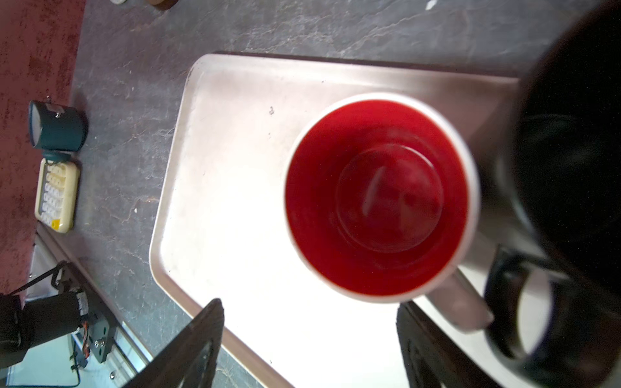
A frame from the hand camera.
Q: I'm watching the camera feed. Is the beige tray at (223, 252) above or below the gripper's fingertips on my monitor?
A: above
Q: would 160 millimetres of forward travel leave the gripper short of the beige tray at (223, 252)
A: nope
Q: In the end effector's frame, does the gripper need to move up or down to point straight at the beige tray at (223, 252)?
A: down
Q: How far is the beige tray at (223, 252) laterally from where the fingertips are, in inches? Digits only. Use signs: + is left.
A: +3.7
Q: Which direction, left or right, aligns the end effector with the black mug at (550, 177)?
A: right
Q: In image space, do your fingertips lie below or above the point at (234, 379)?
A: above
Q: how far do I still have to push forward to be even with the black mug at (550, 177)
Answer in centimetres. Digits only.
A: 4.9
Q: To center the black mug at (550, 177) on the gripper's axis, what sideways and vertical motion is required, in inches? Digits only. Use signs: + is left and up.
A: -5.3, +1.6
